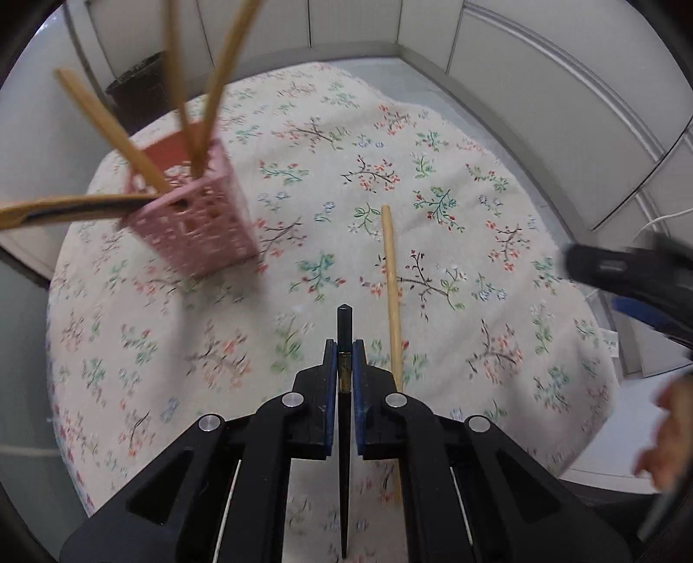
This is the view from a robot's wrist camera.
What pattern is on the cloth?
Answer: small flowers and leafy sprigs
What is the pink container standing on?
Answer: a cloth-covered table
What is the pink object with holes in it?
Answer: a holder containing sticks
Please determine whether the floral tablecloth at (433, 182) is closer to the camera than the point at (470, 317). Answer yes or no.
Answer: No.
